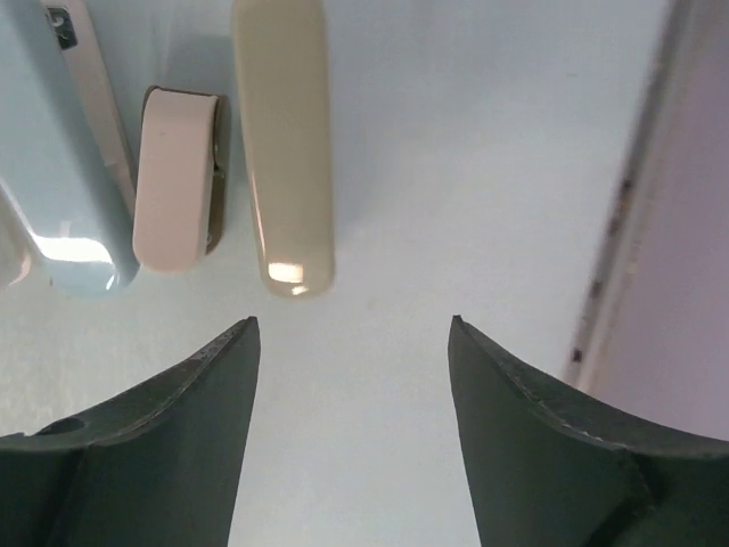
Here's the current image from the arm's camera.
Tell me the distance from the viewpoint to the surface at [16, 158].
14.9 cm

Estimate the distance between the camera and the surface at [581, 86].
20.8 cm

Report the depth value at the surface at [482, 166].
21.4 cm

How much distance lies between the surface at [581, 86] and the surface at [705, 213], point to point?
8.4 cm

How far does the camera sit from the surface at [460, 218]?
22.1 cm

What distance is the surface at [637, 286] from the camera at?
24.7 cm

